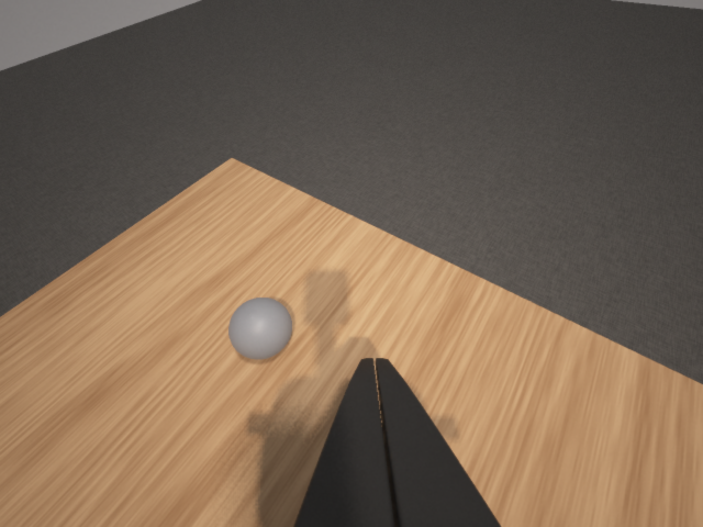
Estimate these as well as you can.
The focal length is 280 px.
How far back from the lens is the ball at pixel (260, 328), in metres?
0.179 m
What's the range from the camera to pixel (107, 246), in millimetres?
279 mm
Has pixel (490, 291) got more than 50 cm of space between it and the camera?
no
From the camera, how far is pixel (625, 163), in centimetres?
141.7 cm
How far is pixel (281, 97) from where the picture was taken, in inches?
79.1 in
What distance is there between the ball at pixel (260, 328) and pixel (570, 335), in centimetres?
21.9 cm
